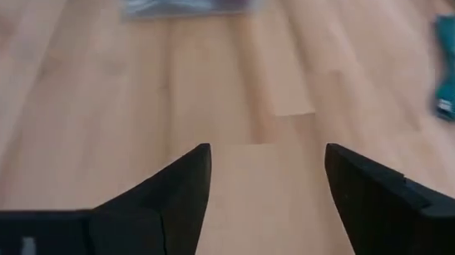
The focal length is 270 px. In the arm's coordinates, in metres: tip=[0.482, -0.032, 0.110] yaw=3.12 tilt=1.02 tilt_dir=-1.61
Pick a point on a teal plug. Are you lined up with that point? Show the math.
Teal plug: pixel (454, 108)
Where the gripper would land, going straight down: (257, 226)
Offset right in the picture ≈ 0.192 m
Offset up in the picture ≈ 0.105 m
Picture right, in the arm's axes = (cos(yaw), sin(yaw)) = (cos(3.12), sin(3.12)) = (-1.000, 0.022)
Picture up, in the arm's axes = (-sin(yaw), cos(yaw)) = (-0.022, -1.000)
Move = offset right · picture right + offset up · picture up = 0.192 · (-1.000, 0.022) + 0.105 · (-0.022, -1.000) = (-0.194, -0.101) m
New position = tip + move = (0.482, -0.032) + (-0.194, -0.101) = (0.288, -0.133) m
Distance to move = √((-0.194)² + (-0.101)²) = 0.219 m
Lined up (within 0.02 m)? 0.219 ≥ 0.02, so no
